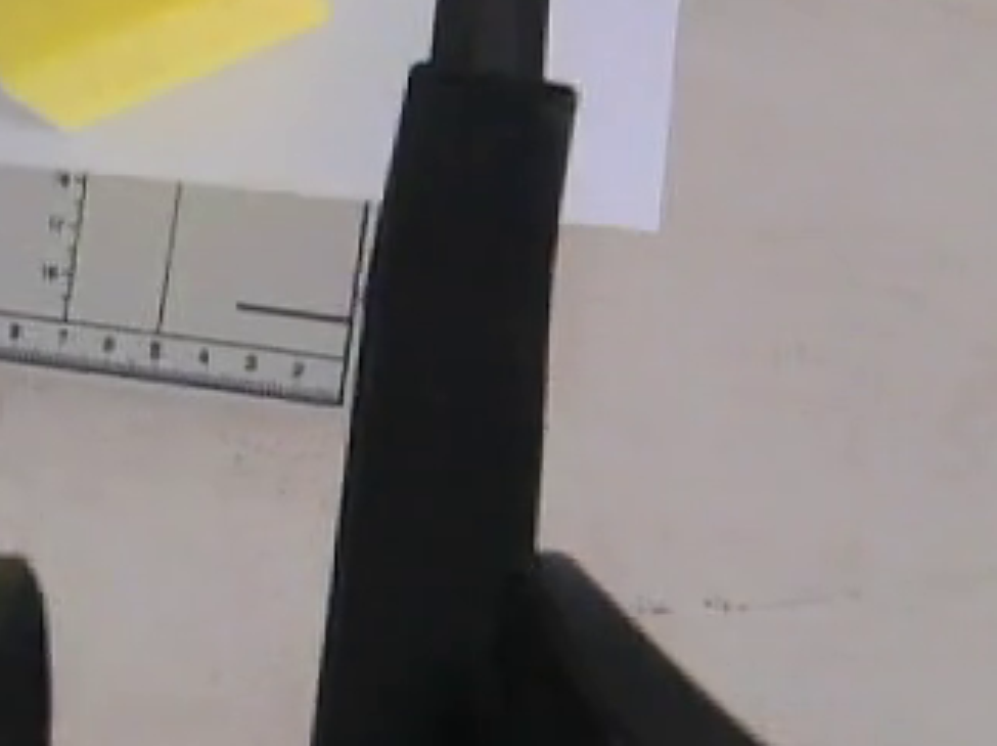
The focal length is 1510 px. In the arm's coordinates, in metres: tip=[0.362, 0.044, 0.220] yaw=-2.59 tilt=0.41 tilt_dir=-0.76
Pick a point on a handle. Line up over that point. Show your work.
Handle: at (424, 508)
Where the gripper would land: (284, 638)
Error right in the picture ≈ 0.012 m
Error up in the picture ≈ 0.012 m
Picture right, in the arm's axes = (cos(yaw), sin(yaw)) = (cos(-2.59), sin(-2.59)) = (-0.852, -0.524)
Picture up, in the arm's axes = (-sin(yaw), cos(yaw)) = (0.524, -0.852)
Move = error right * picture right + error up * picture up = 0.012 * (-0.852, -0.524) + 0.012 * (0.524, -0.852) = (-0.004, -0.017) m
Goal = tip + move = (0.362, 0.044) + (-0.004, -0.017) = (0.358, 0.027) m
Distance to move = sqrt((-0.004)^2 + (-0.017)^2) = 0.017 m
Lined up to begin with (within 0.02 m)? 0.017 < 0.02, so yes
